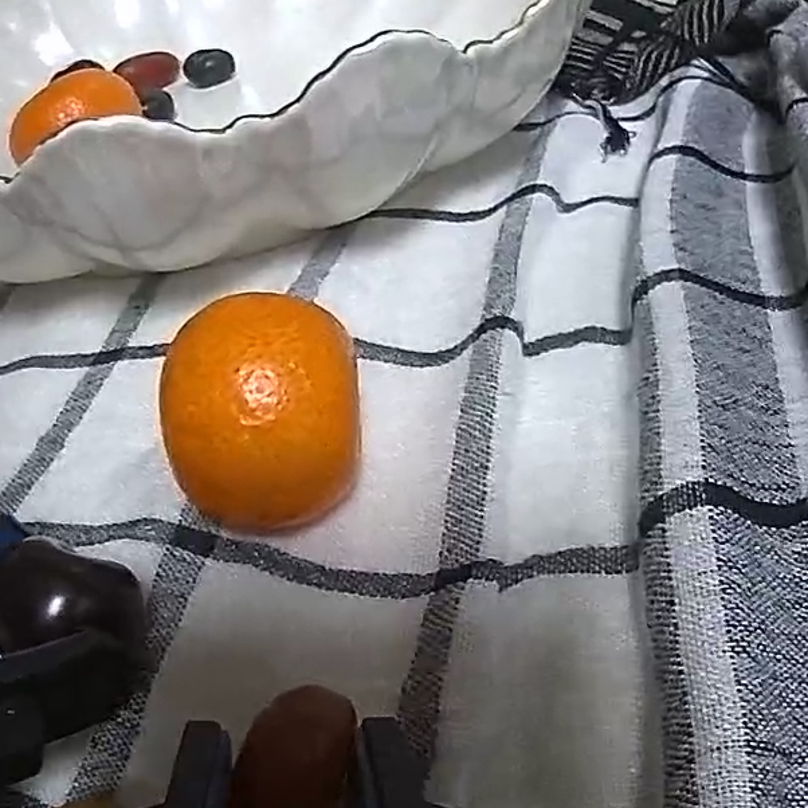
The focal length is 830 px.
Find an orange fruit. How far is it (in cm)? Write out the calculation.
Pixel: (258, 388)
Edges: (259, 293), (259, 529)
Apparent size = 529 − 293 = 236 px
True size ≈ 4.3 cm
Depth = focal length × true size ÷ apparent size = 830 × 4.3 ÷ 236 = 15.1 cm
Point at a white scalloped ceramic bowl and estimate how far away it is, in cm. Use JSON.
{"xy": [392, 42], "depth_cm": 14.4}
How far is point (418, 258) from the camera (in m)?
0.21
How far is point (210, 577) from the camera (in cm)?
16.1
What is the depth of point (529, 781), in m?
0.12
